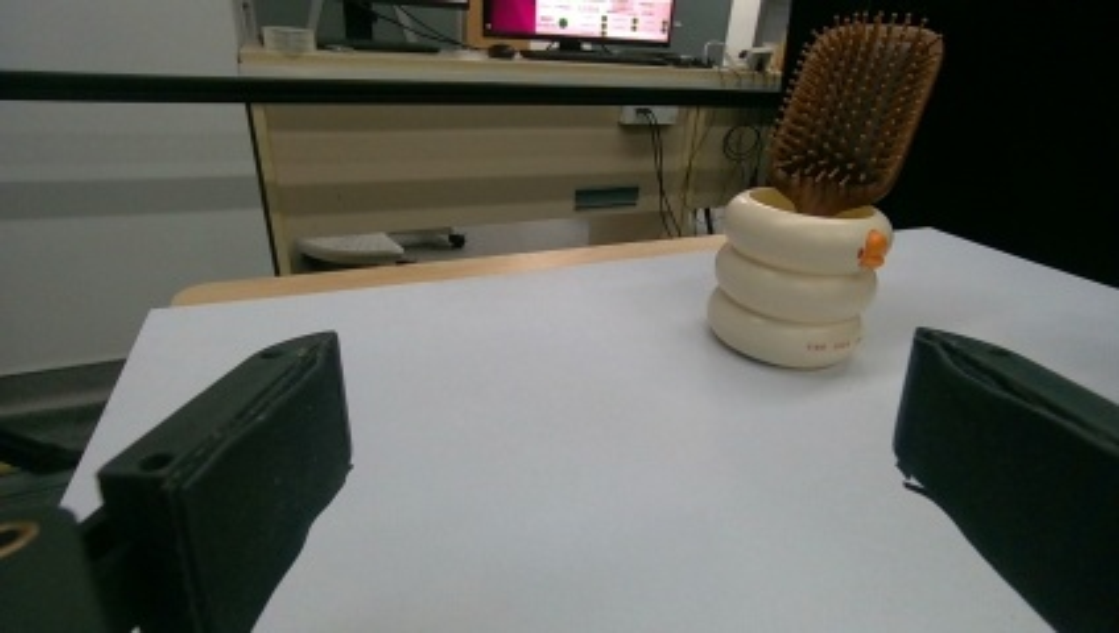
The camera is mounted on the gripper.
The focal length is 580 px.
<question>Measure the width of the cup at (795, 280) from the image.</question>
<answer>Approximately 9.5 cm.</answer>
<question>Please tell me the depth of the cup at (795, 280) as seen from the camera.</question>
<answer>Approximately 34.4 cm.</answer>
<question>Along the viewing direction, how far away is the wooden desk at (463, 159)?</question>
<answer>Approximately 147.7 cm.</answer>
